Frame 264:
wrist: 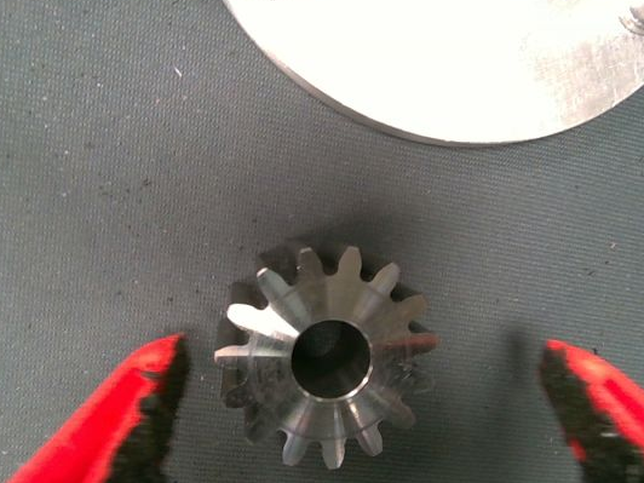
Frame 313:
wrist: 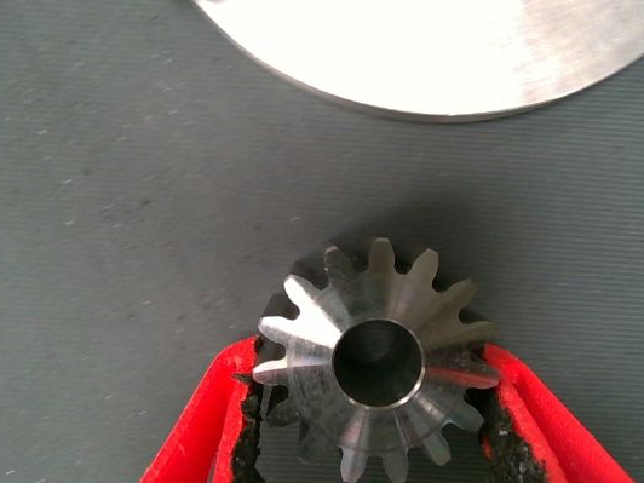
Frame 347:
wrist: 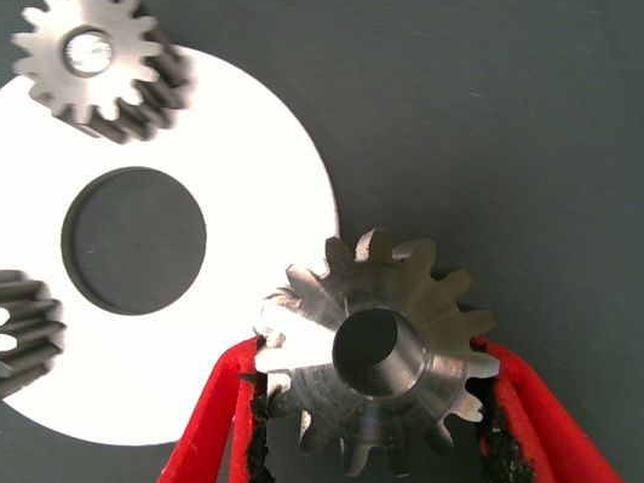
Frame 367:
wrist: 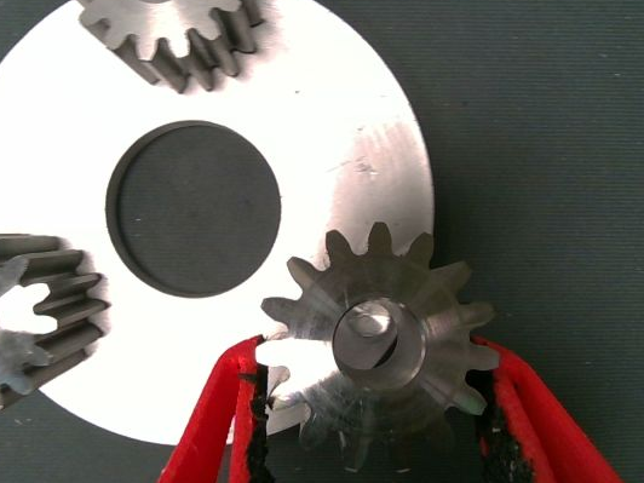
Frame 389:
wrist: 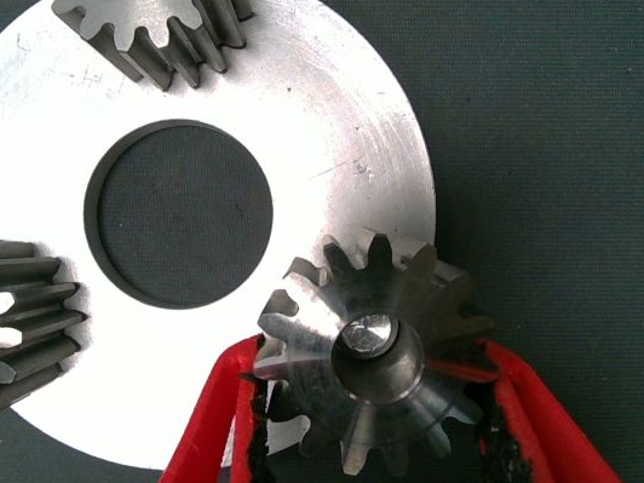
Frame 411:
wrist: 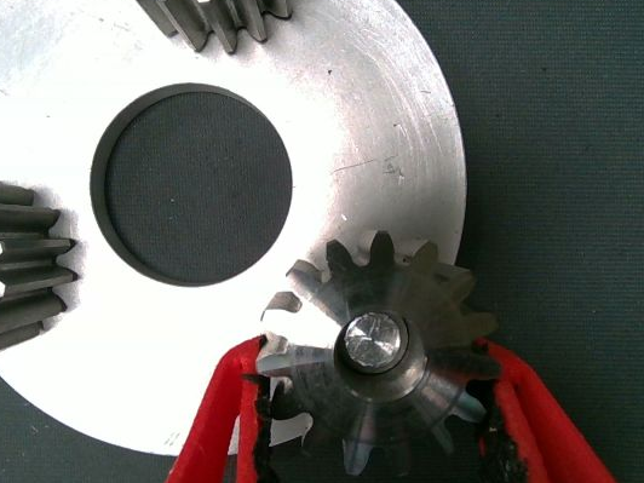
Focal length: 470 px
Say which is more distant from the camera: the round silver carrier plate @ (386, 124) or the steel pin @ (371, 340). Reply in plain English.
Probably the round silver carrier plate.
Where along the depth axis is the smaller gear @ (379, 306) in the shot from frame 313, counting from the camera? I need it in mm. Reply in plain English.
79 mm from the camera.
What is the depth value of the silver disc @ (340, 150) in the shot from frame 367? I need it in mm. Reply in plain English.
Somewhere near 136 mm.
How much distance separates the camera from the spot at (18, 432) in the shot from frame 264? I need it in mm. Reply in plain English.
The spot at (18, 432) in the shot from frame 264 sits about 104 mm away.
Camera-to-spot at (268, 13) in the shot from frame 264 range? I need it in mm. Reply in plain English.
Around 100 mm.
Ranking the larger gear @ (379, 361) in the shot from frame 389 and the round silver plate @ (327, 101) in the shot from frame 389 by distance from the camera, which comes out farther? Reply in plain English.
Probably the round silver plate.
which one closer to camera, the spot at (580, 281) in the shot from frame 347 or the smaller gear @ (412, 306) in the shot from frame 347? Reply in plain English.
The smaller gear @ (412, 306) in the shot from frame 347 is closer.
